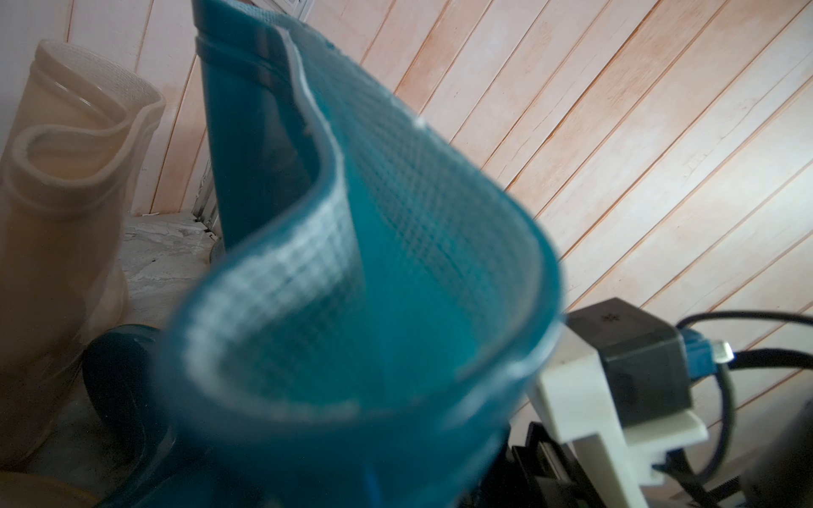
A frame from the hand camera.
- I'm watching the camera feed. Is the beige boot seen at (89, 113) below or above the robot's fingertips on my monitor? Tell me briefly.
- In the shot, the beige boot seen at (89, 113) is above the robot's fingertips.
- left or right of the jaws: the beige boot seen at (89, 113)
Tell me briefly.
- left
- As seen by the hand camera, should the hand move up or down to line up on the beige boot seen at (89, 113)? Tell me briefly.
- Up, in the image.
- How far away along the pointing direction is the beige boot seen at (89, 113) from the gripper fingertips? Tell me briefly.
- Estimated 4.7 inches.
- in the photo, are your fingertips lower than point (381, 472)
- No.
